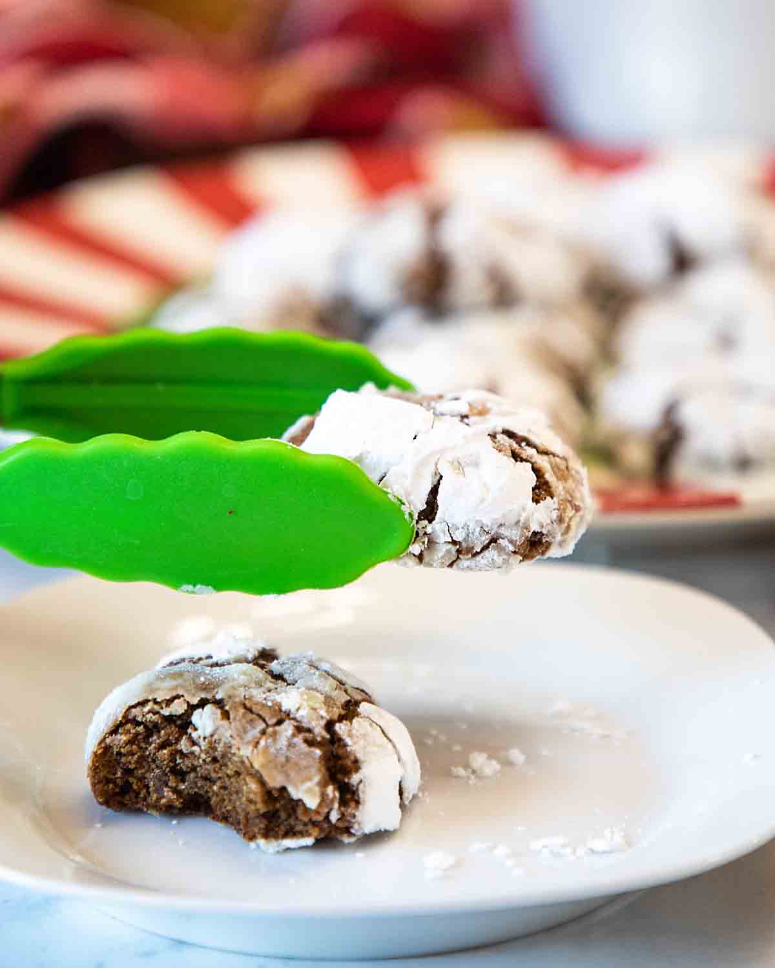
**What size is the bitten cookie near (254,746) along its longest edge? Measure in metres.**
0.046

